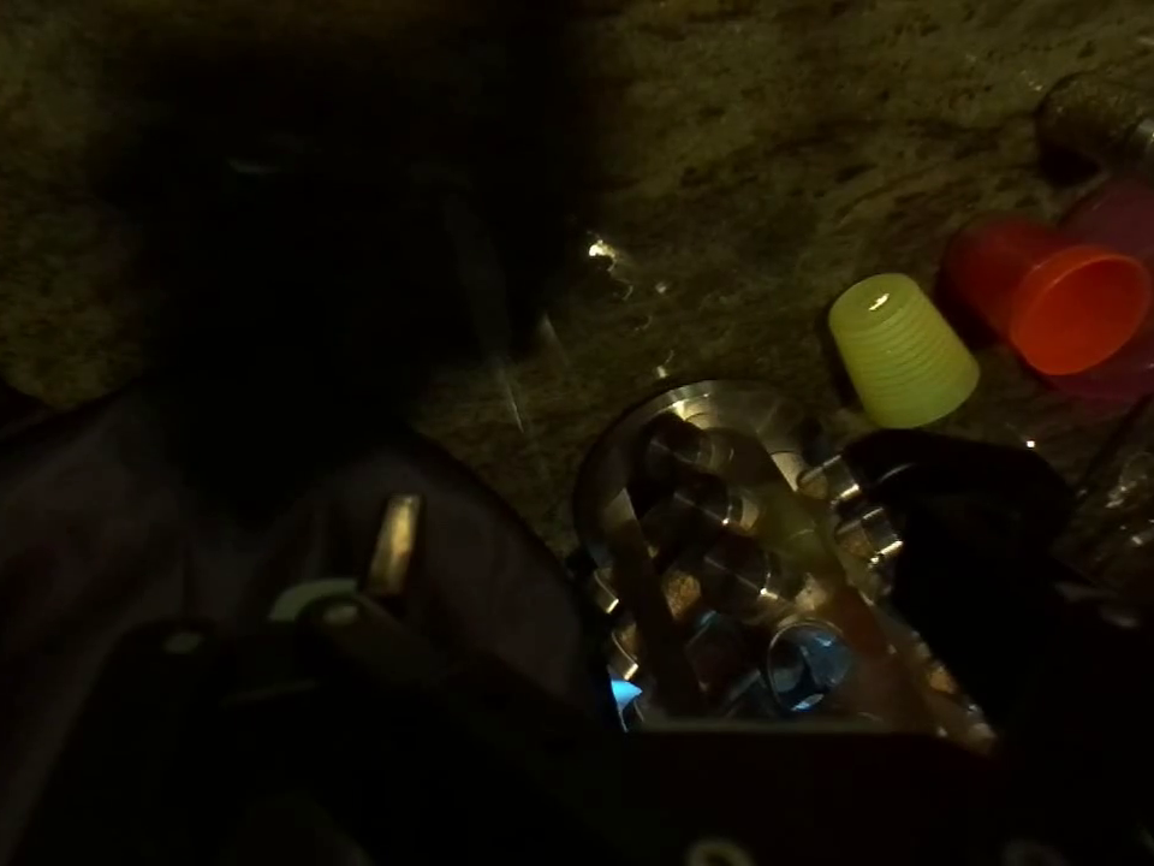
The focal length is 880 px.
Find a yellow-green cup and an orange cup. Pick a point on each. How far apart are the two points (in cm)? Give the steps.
Yellow-green cup: pixel (911, 365), depth ≈ 56.7 cm
Orange cup: pixel (1060, 292), depth ≈ 51.8 cm
Offset in the image plane ≈ 7.5 cm
Depth offset = 56.7 - 51.8 = 4.9 cm
Straight-line distance = sqrt(offset in the image plane^2 + depth offset^2) = sqrt(7.5^2 + 4.9^2) = 9.0 cm
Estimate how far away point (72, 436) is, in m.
0.55
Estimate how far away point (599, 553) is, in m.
0.65
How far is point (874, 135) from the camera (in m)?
0.54
